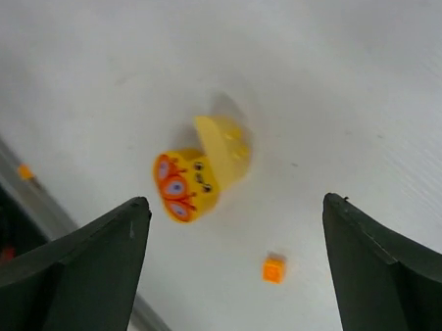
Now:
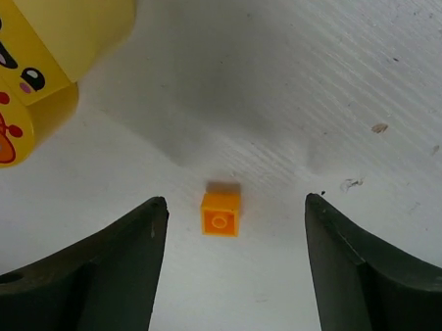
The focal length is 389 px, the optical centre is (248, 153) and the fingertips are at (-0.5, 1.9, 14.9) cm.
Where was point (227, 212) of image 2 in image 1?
[276, 267]
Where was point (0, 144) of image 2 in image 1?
[186, 213]
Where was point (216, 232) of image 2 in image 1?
[268, 279]
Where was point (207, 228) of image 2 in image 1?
[264, 276]
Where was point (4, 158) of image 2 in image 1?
[185, 219]
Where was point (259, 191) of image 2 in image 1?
[300, 257]
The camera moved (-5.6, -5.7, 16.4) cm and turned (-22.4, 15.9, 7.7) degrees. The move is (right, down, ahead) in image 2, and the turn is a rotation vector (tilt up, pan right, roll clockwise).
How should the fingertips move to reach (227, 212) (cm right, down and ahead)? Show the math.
In image 1: (276, 267)
Lens distortion: small
With the camera's turn undone = (276, 267) rotated by (22.4, -15.9, -7.7) degrees = (171, 114)
Parallax in y = 114 − 212 = -98 px
Pixels from centre = 114 − 153 = -39 px
Depth = (focal length × move down − pixels from centre × move ahead) ÷ parallax = (389 × (-5.7) − (-39) × 16.4) ÷ (-98) = (-2217.3 − (-639.6)) ÷ (-98) = -1577.7 ÷ (-98) = 16.1 cm
Right of the camera = (x − centre x) × depth ÷ focal length = (227 − 248) × 16.1 ÷ 389 = -0.9 cm
Down from the camera = (y − centre y) × depth ÷ focal length = (212 − 153) × 16.1 ÷ 389 = 2.4 cm
From the fingertips = (right, down, depth) − fingertips = (-0.9, 2.4, 16.1) − (-0.5, 1.9, 14.9) = (-0.4, 0.5, 1.2) cm
Between the fingers? maybe
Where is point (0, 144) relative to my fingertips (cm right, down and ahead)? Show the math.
In image 1: (186, 213)
Lens distortion: small
With the camera's turn undone = (186, 213) rotated by (22.4, -15.9, -7.7) degrees = (63, 73)
Parallax in y = 73 − 144 = -71 px
Pixels from centre = 73 − 153 = -80 px
Depth = (focal length × move down − pixels from centre × move ahead) ÷ parallax = (389 × (-5.7) − (-80) × 16.4) ÷ (-71) = (-2217.3 − (-1312)) ÷ (-71) = -905.3 ÷ (-71) = 12.8 cm
Right of the camera = (x − centre x) × depth ÷ focal length = (0 − 248) × 12.8 ÷ 389 = -8.2 cm
Down from the camera = (y − centre y) × depth ÷ focal length = (144 − 153) × 12.8 ÷ 389 = -0.3 cm
From the fingertips = (right, down, depth) − fingertips = (-8.2, -0.3, 12.8) − (-0.5, 1.9, 14.9) = (-7.7, -2.2, -2.1) cm
Between the fingers? no
